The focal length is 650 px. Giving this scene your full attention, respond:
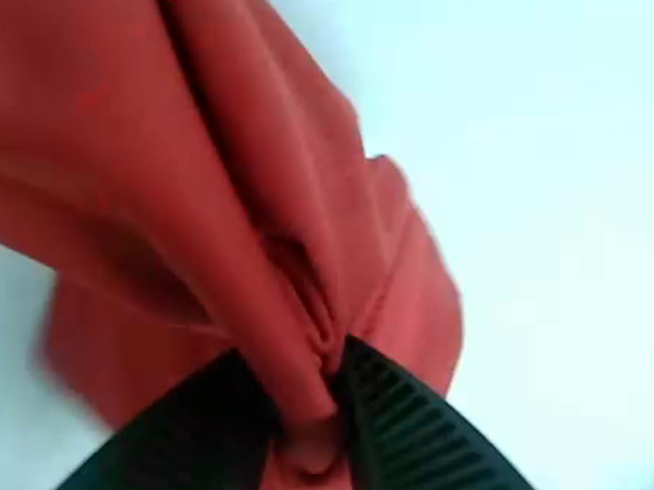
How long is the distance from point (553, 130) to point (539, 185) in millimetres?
21

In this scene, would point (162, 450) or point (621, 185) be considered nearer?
point (162, 450)

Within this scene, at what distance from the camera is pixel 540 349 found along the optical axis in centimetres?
25.2

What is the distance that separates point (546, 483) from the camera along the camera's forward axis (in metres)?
0.256

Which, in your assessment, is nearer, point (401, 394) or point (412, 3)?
point (401, 394)

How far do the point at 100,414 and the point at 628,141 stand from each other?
22.0cm

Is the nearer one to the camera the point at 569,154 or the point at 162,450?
the point at 162,450

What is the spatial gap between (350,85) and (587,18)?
92 millimetres

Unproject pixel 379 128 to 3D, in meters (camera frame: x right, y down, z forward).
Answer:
(0.019, -0.043, 0.239)

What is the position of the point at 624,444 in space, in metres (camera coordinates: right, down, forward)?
(0.119, 0.080, 0.257)

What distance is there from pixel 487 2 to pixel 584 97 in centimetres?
5.1

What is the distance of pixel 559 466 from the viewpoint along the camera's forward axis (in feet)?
0.838

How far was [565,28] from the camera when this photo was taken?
9.52 inches

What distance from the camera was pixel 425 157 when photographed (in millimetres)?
242

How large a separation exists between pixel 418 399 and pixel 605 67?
186mm

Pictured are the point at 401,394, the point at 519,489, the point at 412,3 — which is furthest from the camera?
the point at 412,3

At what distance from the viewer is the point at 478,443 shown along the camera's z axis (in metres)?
0.098

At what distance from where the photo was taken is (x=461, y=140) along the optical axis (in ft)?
0.797

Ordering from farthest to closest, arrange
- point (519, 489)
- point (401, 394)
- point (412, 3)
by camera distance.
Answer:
point (412, 3), point (401, 394), point (519, 489)

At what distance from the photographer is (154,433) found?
101mm

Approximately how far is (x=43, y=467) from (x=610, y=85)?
254 mm

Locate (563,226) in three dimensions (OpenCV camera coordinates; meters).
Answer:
(0.091, -0.007, 0.249)

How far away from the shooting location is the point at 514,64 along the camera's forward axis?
242mm
